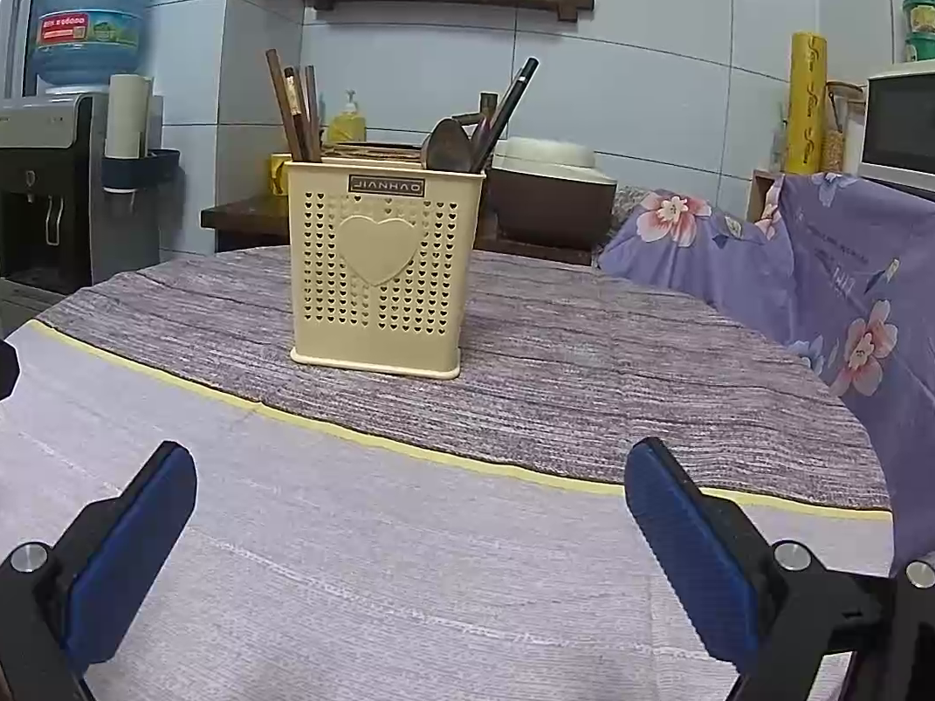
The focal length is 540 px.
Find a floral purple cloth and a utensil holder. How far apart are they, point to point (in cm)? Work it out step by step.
Floral purple cloth: at (842, 281), depth ≈ 73.4 cm
Utensil holder: at (381, 234), depth ≈ 37.5 cm
Gap in the image plane ≈ 79.8 cm
Depth gap = 73.4 − 37.5 = 35.9 cm
Distance = √(gap in the image plane² + depth gap²) = √(79.8² + 35.9²) = 87.5 cm
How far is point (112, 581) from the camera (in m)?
0.068
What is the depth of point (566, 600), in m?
0.198
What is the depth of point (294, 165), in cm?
36.6
